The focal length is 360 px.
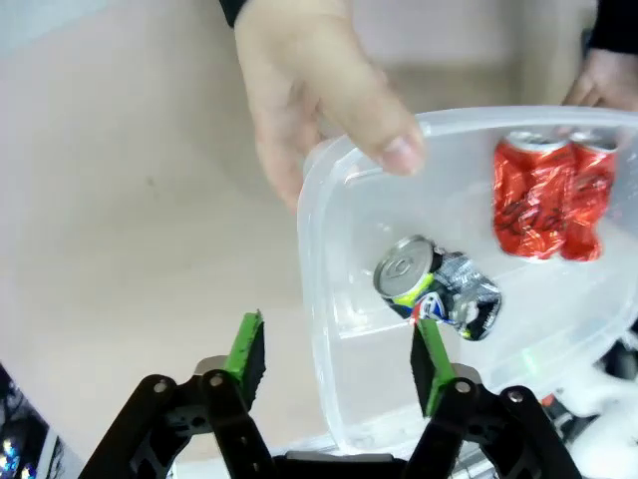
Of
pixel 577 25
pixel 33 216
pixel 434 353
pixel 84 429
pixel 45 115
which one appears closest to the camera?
pixel 434 353

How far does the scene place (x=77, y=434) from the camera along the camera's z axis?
413mm

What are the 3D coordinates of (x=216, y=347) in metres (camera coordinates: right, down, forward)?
(-0.119, 0.120, 0.398)

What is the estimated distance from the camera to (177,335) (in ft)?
1.249

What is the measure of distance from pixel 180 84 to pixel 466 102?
0.284 metres

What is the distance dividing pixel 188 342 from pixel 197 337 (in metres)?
0.013

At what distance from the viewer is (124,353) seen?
1.230ft

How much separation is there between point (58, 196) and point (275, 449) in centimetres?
46.6

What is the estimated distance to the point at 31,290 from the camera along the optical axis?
315 millimetres

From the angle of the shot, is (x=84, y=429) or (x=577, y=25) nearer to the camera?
(x=577, y=25)

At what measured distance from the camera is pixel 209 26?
26.1cm

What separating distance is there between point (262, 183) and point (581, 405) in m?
0.748

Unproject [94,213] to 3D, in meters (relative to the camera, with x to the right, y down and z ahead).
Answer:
(-0.219, -0.031, 0.305)

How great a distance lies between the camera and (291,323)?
0.407 meters

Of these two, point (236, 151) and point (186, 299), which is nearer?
point (236, 151)

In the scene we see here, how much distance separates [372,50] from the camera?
30.1cm

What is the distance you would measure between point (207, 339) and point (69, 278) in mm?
172

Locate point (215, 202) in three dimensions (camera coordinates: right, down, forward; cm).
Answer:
(-9.7, -4.0, 33.0)

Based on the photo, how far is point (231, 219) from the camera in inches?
13.42

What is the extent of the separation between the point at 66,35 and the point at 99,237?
0.200m

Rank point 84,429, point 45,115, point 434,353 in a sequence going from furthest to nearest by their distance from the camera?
point 84,429
point 45,115
point 434,353

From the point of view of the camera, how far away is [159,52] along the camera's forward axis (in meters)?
0.260

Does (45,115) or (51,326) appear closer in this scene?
(45,115)
